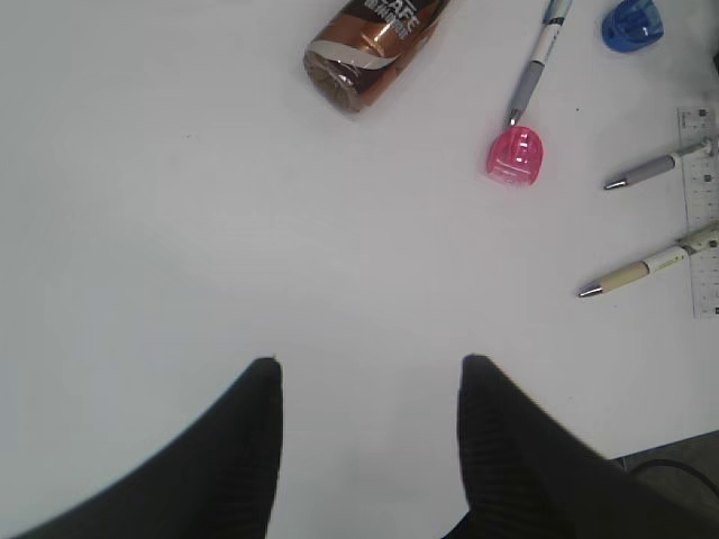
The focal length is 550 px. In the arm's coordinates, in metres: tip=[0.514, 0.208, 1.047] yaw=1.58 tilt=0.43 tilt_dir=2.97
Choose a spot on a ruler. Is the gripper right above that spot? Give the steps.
Ruler: pixel (698, 120)
Going straight down, the gripper lands at: (332, 315)
Offset right in the image ≈ 0.280 m
Offset up in the image ≈ 0.153 m
Image right, in the arm's axes = (cos(yaw), sin(yaw)) = (cos(1.58), sin(1.58)) = (-0.009, 1.000)
Image up, in the arm's axes = (-sin(yaw), cos(yaw)) = (-1.000, -0.009)
Move = offset right · image right + offset up · image up = 0.280 · (-0.009, 1.000) + 0.153 · (-1.000, -0.009) = (-0.156, 0.279) m
Target = tip + move = (0.514, 0.208) + (-0.156, 0.279) = (0.358, 0.487) m
Distance to move = √((-0.156)² + 0.279²) = 0.320 m
Lined up (within 0.02 m)? 0.320 ≥ 0.02, so no
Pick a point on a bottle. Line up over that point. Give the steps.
Bottle: pixel (373, 39)
Going straight down, the gripper lands at: (332, 315)
Offset right in the image ≈ 0.023 m
Offset up in the image ≈ 0.181 m
Image right, in the arm's axes = (cos(yaw), sin(yaw)) = (cos(1.58), sin(1.58)) = (-0.009, 1.000)
Image up, in the arm's axes = (-sin(yaw), cos(yaw)) = (-1.000, -0.009)
Move = offset right · image right + offset up · image up = 0.023 · (-0.009, 1.000) + 0.181 · (-1.000, -0.009) = (-0.181, 0.021) m
Target = tip + move = (0.514, 0.208) + (-0.181, 0.021) = (0.333, 0.229) m
Distance to move = √((-0.181)² + 0.021²) = 0.182 m
Lined up before the move (within 0.02 m)? 0.182 ≥ 0.02, so no
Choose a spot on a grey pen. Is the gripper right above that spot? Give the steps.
Grey pen: pixel (528, 79)
Going straight down, the gripper lands at: (332, 315)
Offset right in the image ≈ 0.144 m
Offset up in the image ≈ 0.178 m
Image right, in the arm's axes = (cos(yaw), sin(yaw)) = (cos(1.58), sin(1.58)) = (-0.009, 1.000)
Image up, in the arm's axes = (-sin(yaw), cos(yaw)) = (-1.000, -0.009)
Move = offset right · image right + offset up · image up = 0.144 · (-0.009, 1.000) + 0.178 · (-1.000, -0.009) = (-0.179, 0.142) m
Target = tip + move = (0.514, 0.208) + (-0.179, 0.142) = (0.335, 0.350) m
Distance to move = √((-0.179)² + 0.142²) = 0.228 m
Lined up (within 0.02 m)? 0.228 ≥ 0.02, so no
